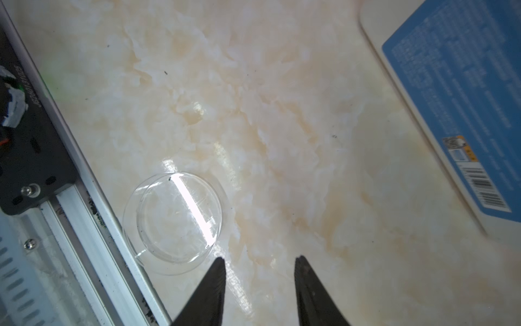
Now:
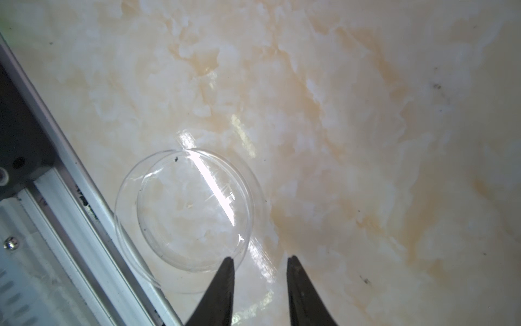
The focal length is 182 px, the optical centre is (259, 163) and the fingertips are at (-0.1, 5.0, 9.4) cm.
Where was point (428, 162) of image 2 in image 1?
[333, 181]
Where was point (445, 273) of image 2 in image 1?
[351, 256]
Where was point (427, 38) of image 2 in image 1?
[326, 109]
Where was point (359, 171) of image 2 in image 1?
[292, 187]
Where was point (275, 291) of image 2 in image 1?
[238, 276]
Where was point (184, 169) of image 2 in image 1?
[175, 186]
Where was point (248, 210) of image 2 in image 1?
[219, 215]
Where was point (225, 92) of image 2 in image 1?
[206, 135]
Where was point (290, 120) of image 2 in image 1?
[248, 154]
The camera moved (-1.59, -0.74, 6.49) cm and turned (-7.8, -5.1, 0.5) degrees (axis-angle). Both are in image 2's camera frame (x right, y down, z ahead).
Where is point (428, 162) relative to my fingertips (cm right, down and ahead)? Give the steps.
Same point in image 1: (333, 181)
Lens distortion: small
Without the rotation = (333, 181) rotated by (7.8, 5.1, -0.5) degrees = (352, 156)
Parallax in x = 352 − 428 = -76 px
Pixels from centre = 352 − 259 = 93 px
Depth = (focal length × move right − pixels from centre × move ahead) ÷ parallax = (182 × (-1.59) − 93 × 6.49) ÷ (-76) = (-289.38 − 603.57) ÷ (-76) = -892.95 ÷ (-76) = 11.7 cm
Right of the camera = (x − centre x) × depth ÷ focal length = (428 − 259) × 11.7 ÷ 182 = 10.9 cm
Down from the camera = (y − centre y) × depth ÷ focal length = (162 − 163) × 11.7 ÷ 182 = -0.1 cm
Offset = (right, down, depth) − fingertips = (10.9, -0.1, 11.7) − (-0.1, 5.0, 9.4) = (11.0, -5.1, 2.3) cm
Between the fingers? no
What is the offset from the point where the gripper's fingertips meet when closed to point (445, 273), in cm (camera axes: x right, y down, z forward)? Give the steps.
Same point in image 1: (351, 256)
Lens distortion: small
Without the rotation = (351, 256) rotated by (7.8, 5.1, -0.5) degrees = (367, 229)
Parallax in x = 367 − 445 = -78 px
Pixels from centre = 367 − 259 = 108 px
Depth = (focal length × move right − pixels from centre × move ahead) ÷ parallax = (182 × (-1.59) − 108 × 6.49) ÷ (-78) = (-289.38 − 700.92) ÷ (-78) = -990.3 ÷ (-78) = 12.7 cm
Right of the camera ≈ 13.1 cm
Down from the camera ≈ 7.2 cm
Offset = (right, down, depth) − fingertips = (13.1, 7.2, 12.7) − (-0.1, 5.0, 9.4) = (13.2, 2.2, 3.3) cm
Between the fingers? no
